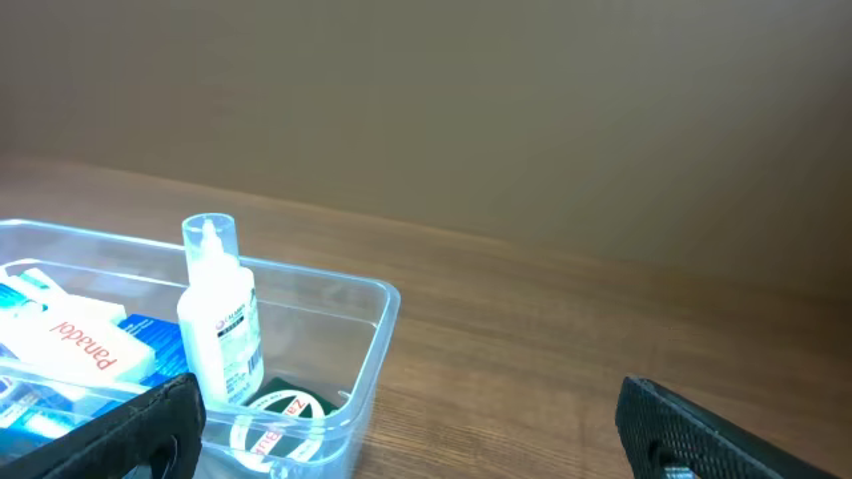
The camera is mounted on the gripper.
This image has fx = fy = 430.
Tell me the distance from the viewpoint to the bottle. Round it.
Around 26 cm
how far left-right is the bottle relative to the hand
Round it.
13 cm left
